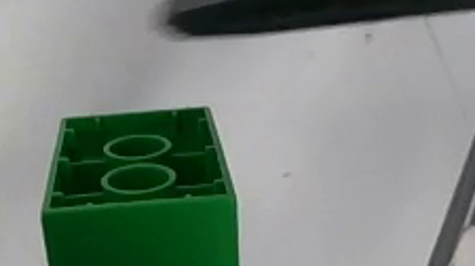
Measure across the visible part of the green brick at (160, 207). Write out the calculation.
Actual size ≈ 3.1 cm
Opposite edges: (42, 217), (235, 201)
Size in the image = sqrt((235 - 42)^2 + (217 - 201)^2) = 194 px
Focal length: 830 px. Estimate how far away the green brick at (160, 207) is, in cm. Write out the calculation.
Depth = focal length * actual size / size in the image = 830 * 3.1 / 194 = 13.3 cm
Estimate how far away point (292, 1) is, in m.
0.136
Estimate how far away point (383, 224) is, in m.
0.462
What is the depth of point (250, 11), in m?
0.138
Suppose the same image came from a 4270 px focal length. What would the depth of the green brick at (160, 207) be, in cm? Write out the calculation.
Depth = focal length * actual size / size in the image = 4270 * 3.1 / 194 = 68.2 cm
